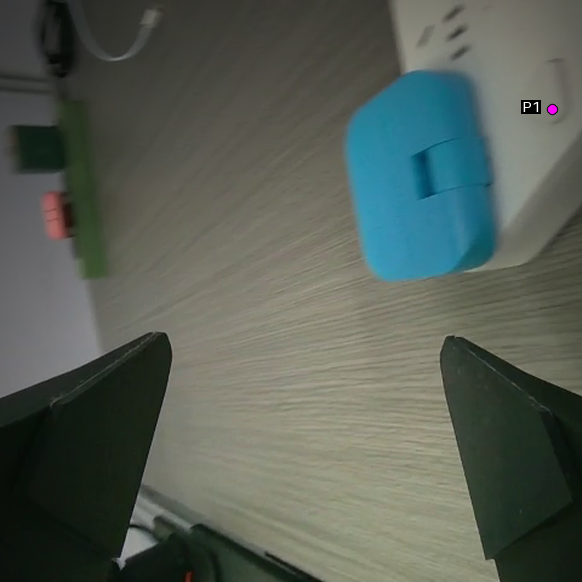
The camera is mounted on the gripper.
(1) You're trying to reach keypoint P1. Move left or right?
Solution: right
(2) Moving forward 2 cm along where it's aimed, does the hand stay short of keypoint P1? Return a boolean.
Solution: true
